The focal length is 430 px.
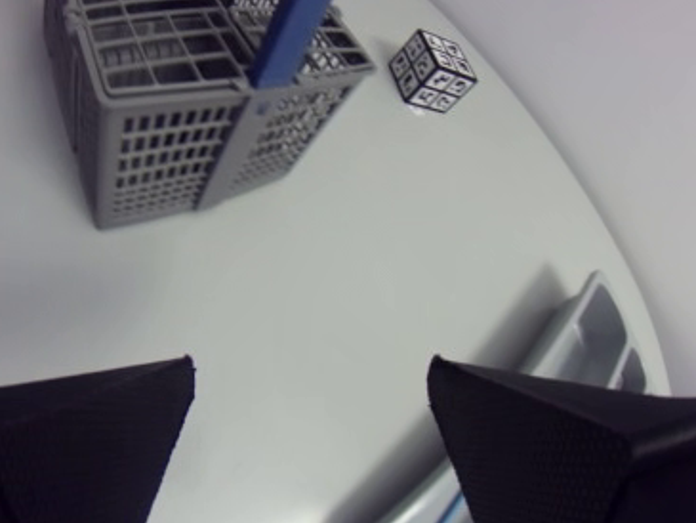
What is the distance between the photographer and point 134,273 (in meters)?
0.231

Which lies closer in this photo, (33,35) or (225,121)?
(225,121)

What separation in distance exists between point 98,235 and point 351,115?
24.6 centimetres

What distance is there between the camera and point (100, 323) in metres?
0.209

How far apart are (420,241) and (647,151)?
43.6cm

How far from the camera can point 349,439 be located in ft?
0.849

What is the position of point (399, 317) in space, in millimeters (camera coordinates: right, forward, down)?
(38, 316, 41)

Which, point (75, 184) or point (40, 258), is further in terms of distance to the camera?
point (75, 184)

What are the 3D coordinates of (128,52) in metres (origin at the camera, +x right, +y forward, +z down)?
(-0.091, 0.150, -0.088)

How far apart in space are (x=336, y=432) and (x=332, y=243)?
0.432 ft

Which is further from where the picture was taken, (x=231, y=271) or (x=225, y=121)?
(x=231, y=271)

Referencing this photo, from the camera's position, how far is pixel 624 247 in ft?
1.976

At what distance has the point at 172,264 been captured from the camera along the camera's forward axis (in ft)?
0.804

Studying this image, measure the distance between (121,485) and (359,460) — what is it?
21.3 centimetres

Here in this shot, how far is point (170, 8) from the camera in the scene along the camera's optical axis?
0.563 ft

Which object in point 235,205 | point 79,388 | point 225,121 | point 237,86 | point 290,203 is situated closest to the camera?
point 79,388

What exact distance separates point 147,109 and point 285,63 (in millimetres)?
58

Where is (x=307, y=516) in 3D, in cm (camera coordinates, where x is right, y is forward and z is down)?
(-2.1, 22.5, 15.1)

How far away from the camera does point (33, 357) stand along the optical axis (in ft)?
0.597

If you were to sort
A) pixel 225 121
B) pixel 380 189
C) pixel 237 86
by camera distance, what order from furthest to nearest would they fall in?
pixel 380 189, pixel 225 121, pixel 237 86

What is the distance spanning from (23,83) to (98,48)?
0.166 m

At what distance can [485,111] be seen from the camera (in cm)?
51.8

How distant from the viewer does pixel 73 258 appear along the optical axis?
0.701ft
